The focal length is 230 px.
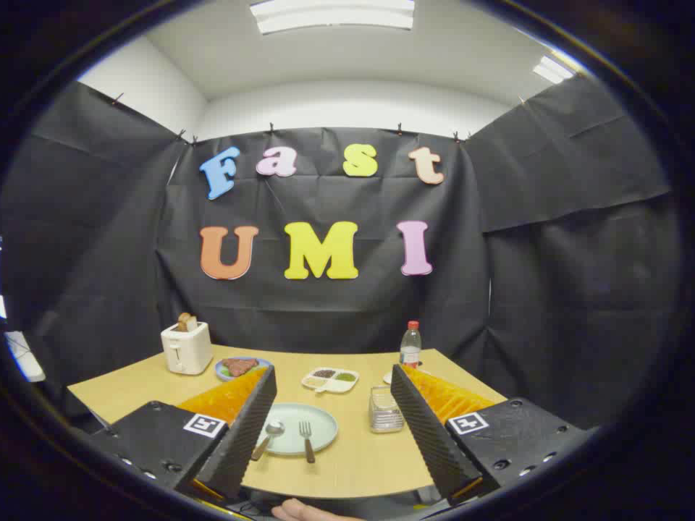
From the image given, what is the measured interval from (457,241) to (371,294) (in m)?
0.54

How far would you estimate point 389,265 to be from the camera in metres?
1.10

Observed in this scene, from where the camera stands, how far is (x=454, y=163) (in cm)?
112.2

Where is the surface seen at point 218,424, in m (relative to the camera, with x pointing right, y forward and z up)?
(-0.048, 0.055, -0.071)

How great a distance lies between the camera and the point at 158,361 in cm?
55.1

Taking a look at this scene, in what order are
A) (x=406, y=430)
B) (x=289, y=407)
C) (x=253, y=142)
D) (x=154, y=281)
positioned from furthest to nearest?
(x=253, y=142), (x=154, y=281), (x=289, y=407), (x=406, y=430)

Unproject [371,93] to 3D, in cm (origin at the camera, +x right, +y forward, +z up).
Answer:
(19.0, 127.1, 141.5)

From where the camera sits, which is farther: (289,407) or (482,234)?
(482,234)

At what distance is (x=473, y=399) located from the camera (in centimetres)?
8.0

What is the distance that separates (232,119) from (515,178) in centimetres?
179.0

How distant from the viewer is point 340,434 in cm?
34.9

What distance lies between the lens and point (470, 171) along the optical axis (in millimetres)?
1112

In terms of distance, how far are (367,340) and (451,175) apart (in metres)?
1.09

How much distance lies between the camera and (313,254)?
3.576ft

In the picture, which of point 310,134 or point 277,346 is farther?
point 310,134

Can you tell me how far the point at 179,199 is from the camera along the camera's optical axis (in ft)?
3.30

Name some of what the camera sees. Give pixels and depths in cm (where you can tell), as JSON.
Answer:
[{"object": "pale green plate", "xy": [321, 420], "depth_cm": 38.9}, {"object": "water bottle", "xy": [410, 344]}, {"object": "white divided dish", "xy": [331, 379], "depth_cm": 62.7}, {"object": "spoon", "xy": [271, 431], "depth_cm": 32.4}, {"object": "wire cutlery holder", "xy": [385, 410]}, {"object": "white toaster", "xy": [187, 347], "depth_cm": 51.8}]

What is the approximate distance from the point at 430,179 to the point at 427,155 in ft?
0.62
